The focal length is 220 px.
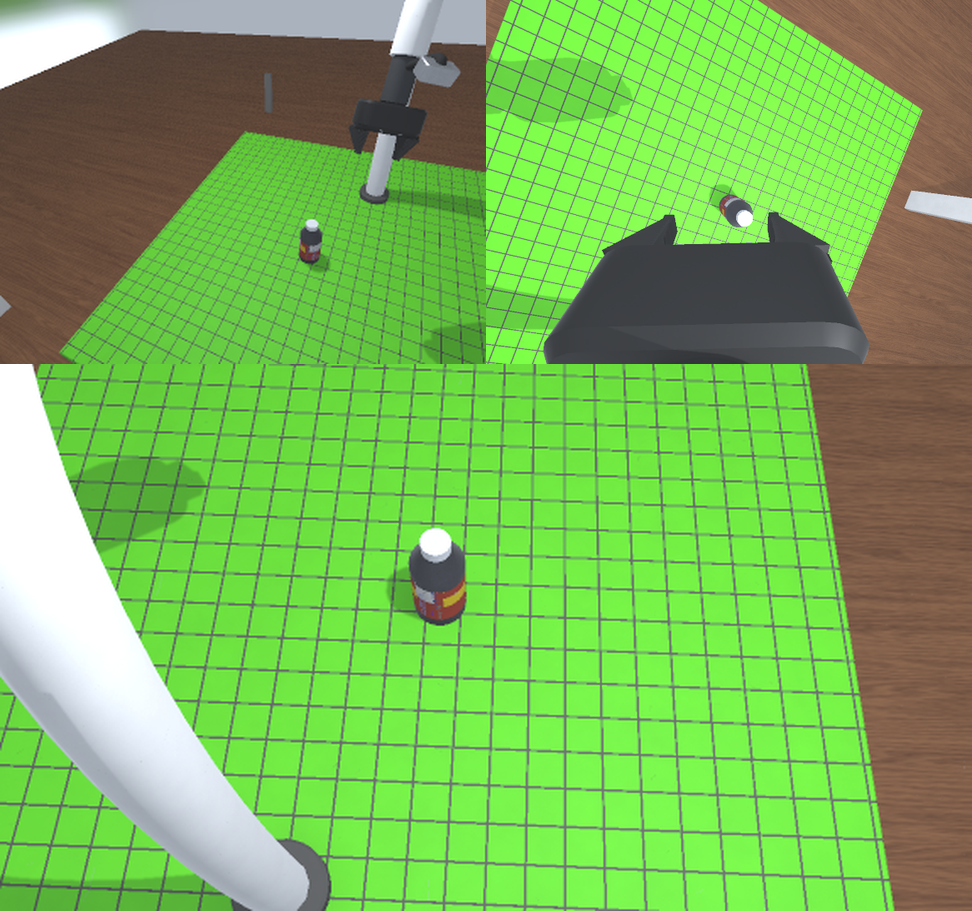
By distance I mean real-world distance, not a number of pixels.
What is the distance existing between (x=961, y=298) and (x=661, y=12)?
2780 millimetres

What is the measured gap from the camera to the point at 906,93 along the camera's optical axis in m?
1.46

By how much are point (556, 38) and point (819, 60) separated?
569mm

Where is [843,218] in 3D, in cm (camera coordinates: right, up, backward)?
(33.1, -10.6, -62.5)

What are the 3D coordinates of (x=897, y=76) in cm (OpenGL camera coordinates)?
(110.0, 68.1, -142.8)

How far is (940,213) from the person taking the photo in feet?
4.33

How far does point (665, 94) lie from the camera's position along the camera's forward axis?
1.625 ft

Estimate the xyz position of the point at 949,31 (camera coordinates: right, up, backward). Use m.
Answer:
(1.509, 1.019, -1.486)

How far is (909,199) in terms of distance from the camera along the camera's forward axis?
1530 millimetres

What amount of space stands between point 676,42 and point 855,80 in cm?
46.3

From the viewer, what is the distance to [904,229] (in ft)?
5.12

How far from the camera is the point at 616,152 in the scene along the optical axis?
1.593 feet

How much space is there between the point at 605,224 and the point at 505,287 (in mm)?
218

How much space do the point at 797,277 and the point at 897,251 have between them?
1968mm

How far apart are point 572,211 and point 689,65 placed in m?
0.40

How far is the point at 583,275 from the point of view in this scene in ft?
1.62

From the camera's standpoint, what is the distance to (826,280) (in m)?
0.08

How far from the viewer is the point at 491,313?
464 millimetres
